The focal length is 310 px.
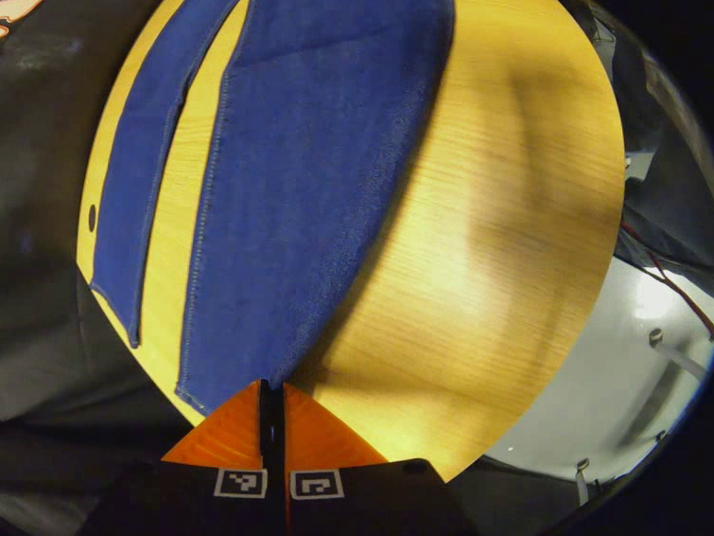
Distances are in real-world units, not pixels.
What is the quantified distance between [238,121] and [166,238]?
14.4 cm

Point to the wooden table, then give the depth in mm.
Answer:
(508, 203), 117 mm

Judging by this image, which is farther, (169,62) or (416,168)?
(169,62)

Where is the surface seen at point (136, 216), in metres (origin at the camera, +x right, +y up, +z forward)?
(-0.240, 0.067, 0.265)

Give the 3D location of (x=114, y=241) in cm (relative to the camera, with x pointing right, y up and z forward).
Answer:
(-31.2, 4.1, 30.1)

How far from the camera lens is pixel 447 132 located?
0.124m

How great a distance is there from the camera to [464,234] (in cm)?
12.8

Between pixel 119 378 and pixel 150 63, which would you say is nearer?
pixel 150 63

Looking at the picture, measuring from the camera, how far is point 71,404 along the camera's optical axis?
40.1cm

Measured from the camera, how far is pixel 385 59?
0.408 feet

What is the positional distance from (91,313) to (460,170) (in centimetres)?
78.6

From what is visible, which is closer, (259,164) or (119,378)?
(259,164)

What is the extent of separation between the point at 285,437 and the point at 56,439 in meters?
0.703

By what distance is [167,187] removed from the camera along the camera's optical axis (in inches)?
9.27

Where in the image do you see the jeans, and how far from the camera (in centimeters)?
[300, 166], 15.9 centimeters

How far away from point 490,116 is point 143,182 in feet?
1.068

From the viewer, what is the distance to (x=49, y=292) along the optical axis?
0.396 meters

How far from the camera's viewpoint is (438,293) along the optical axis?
0.444 feet

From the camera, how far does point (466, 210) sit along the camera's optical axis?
0.126 meters
